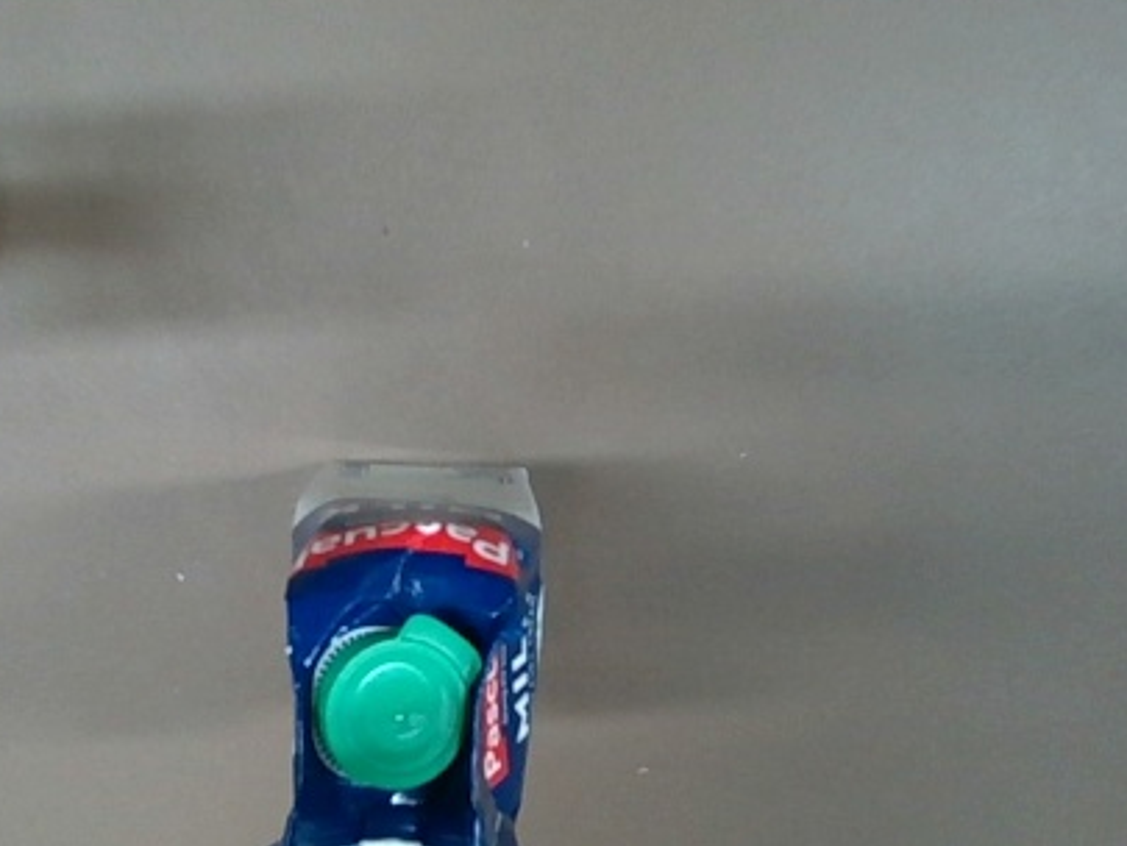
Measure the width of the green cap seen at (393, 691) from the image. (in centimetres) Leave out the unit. 3.0
